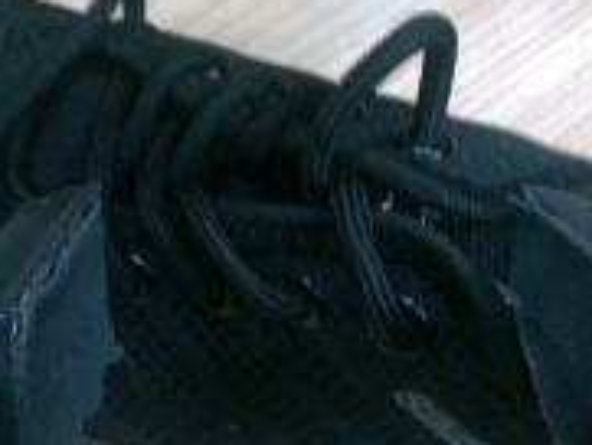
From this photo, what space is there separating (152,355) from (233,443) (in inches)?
1.17

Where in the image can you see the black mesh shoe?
(237, 315)

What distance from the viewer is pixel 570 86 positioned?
0.236 meters

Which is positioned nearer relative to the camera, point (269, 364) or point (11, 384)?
point (11, 384)

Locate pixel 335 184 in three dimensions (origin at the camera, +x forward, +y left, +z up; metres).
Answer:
(0.129, -0.007, 0.007)

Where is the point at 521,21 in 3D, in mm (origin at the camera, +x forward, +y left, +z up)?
(240, -74, 67)

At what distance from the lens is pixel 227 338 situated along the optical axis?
14.6 centimetres

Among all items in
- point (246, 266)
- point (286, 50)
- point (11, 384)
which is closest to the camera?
point (11, 384)

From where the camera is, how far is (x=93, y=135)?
14.9 cm

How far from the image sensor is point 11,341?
6.9cm

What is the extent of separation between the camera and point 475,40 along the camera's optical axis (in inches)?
9.28

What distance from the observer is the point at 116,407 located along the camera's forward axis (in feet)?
0.521

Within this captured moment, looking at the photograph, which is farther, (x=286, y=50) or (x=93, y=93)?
(x=286, y=50)

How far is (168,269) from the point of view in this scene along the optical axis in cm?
14.3

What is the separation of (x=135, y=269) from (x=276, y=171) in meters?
0.035

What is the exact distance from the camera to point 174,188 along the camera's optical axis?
0.456ft

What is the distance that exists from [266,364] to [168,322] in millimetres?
22

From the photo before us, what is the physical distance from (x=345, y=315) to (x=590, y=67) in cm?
15.1
